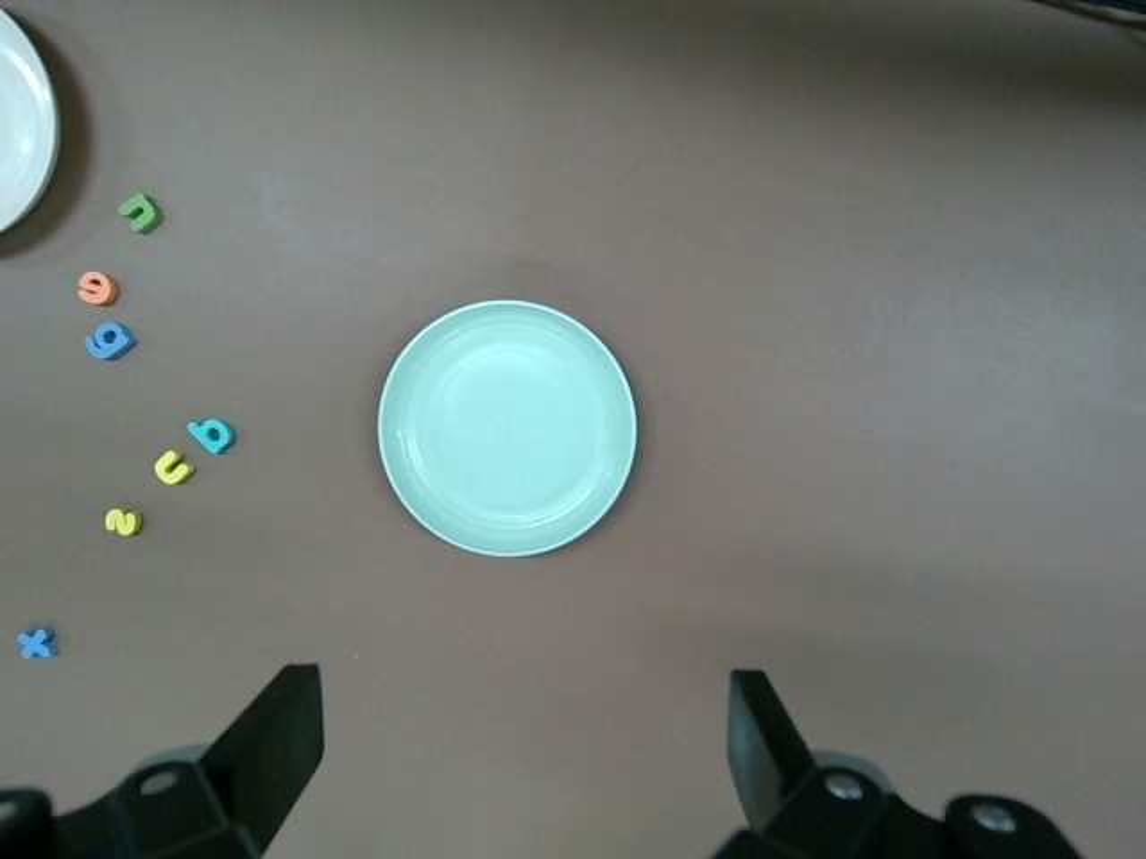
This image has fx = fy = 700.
In reality, the blue plate is 19.9 cm wide.
The camera is separated from the blue plate by 55.0 cm.
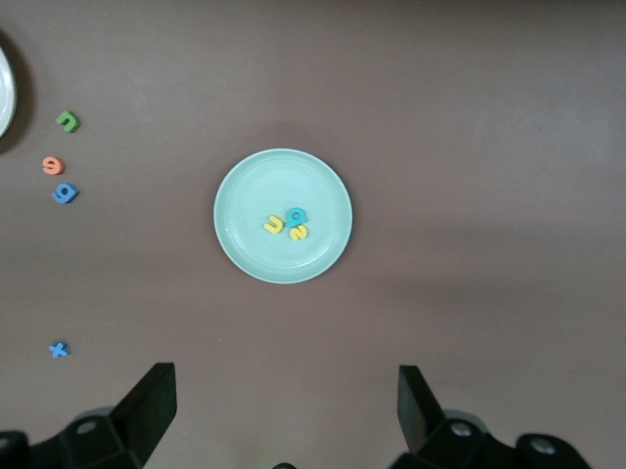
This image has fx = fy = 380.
The camera is separated from the blue plate at (275, 181) by 55.2 cm.
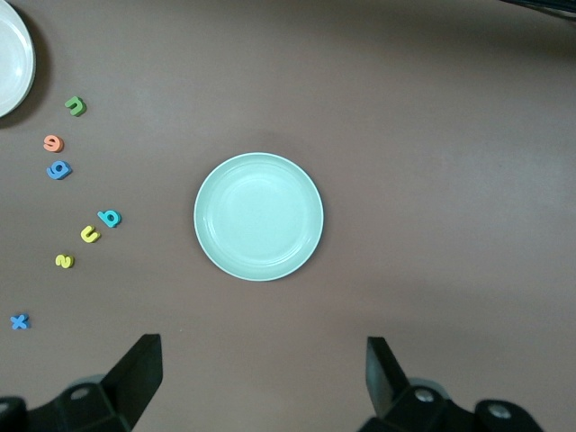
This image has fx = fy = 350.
The camera is separated from the green plate by 55.2 cm.
